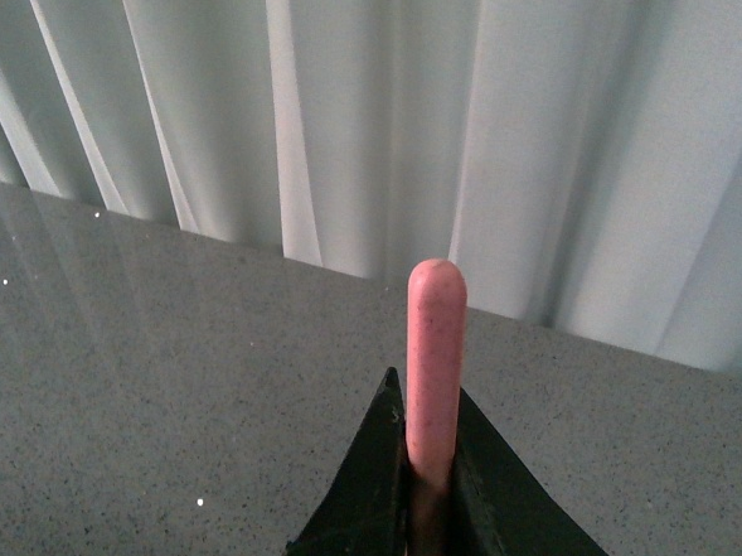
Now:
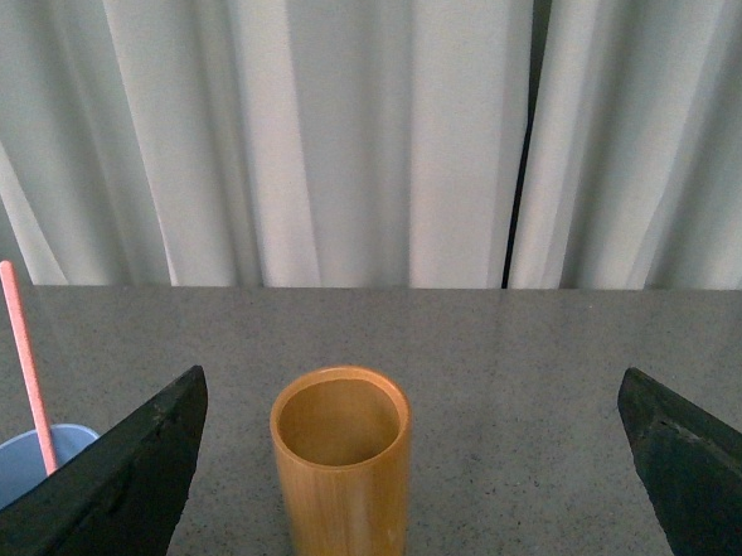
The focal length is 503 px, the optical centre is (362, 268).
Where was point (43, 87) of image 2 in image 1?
[362, 29]
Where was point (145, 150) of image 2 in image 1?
[475, 131]
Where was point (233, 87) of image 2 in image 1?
[629, 54]
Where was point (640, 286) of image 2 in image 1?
out of view
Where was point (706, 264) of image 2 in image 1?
out of view
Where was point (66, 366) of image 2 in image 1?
[325, 393]
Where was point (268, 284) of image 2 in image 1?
[571, 328]
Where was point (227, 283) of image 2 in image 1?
[515, 313]
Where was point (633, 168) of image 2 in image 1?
out of view
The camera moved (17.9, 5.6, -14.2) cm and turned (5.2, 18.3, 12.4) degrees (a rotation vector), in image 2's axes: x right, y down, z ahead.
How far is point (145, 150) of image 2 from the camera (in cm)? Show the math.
Same point in image 1: (475, 131)
Lens distortion: small
With the camera's turn undone = (475, 131) rotated by (-5.2, -18.3, -12.4) degrees = (287, 177)
Shift in x = 287 − 145 = 142 px
Pixels from centre = 287 − 362 = -75 px
Depth = (focal length × move right − pixels from centre × move ahead) / shift = (503 × 17.9 − (-75) × (-14.2)) / 142 = (9003.7 − 1065) / 142 = 7938.7 / 142 = 55.9 cm
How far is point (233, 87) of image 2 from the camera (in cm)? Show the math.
Same point in image 1: (629, 54)
Lens distortion: small
With the camera's turn undone = (629, 54) rotated by (-5.2, -18.3, -12.4) degrees = (404, 93)
Shift in x = 404 − 233 = 171 px
Pixels from centre = 404 − 362 = 42 px
Depth = (focal length × move right − pixels from centre × move ahead) / shift = (503 × 17.9 − 42 × (-14.2)) / 171 = (9003.7 − (-596.4)) / 171 = 9600.1 / 171 = 56.1 cm
